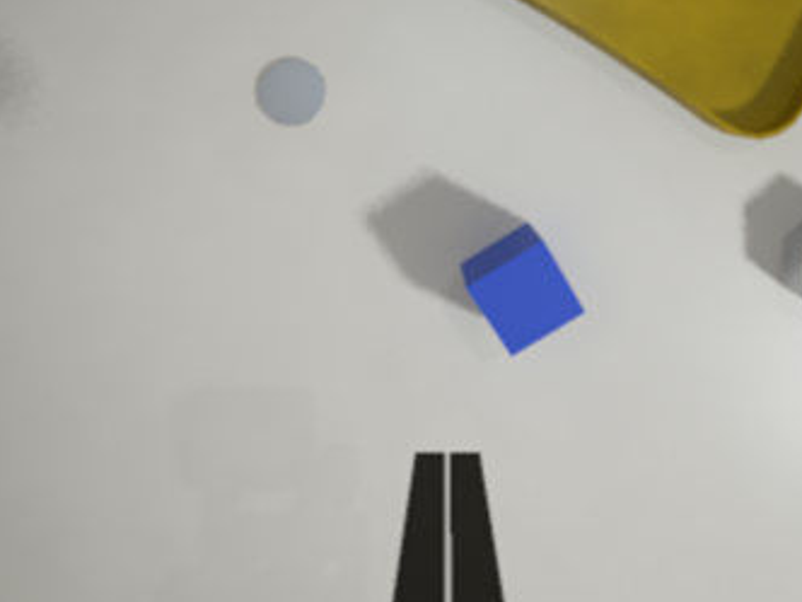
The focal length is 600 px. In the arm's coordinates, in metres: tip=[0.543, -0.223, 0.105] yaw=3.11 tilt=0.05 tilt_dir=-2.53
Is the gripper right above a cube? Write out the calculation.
Cube: pixel (520, 288)
Spot straight below the gripper: (432, 274)
Error right in the image ≈ 0.028 m
Error up in the image ≈ 0.004 m
Image right, in the arm's axes = (cos(yaw), sin(yaw)) = (cos(3.11), sin(3.11)) = (-1.000, 0.032)
Image up, in the arm's axes = (-sin(yaw), cos(yaw)) = (-0.032, -1.000)
Move = error right * image right + error up * image up = 0.028 * (-1.000, 0.032) + 0.004 * (-0.032, -1.000) = (-0.028, -0.003) m
Target = tip + move = (0.543, -0.223) + (-0.028, -0.003) = (0.515, -0.226) m
Length of the move = sqrt((-0.028)^2 + (-0.003)^2) = 0.028 m
Lined up (within 0.02 m)? 0.028 >= 0.02, so no
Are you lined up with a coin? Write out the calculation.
Coin: pixel (293, 93)
Spot straight below the gripper: (432, 274)
Error right in the image ≈ -0.048 m
Error up in the image ≈ 0.070 m
Image right, in the arm's axes = (cos(yaw), sin(yaw)) = (cos(3.11), sin(3.11)) = (-1.000, 0.032)
Image up, in the arm's axes = (-sin(yaw), cos(yaw)) = (-0.032, -1.000)
Move = error right * image right + error up * image up = -0.048 * (-1.000, 0.032) + 0.070 * (-0.032, -1.000) = (0.046, -0.072) m
Target = tip + move = (0.543, -0.223) + (0.046, -0.072) = (0.589, -0.295) m
Length of the move = sqrt(0.046^2 + (-0.072)^2) = 0.085 m
Lined up (within 0.02 m)? 0.085 >= 0.02, so no
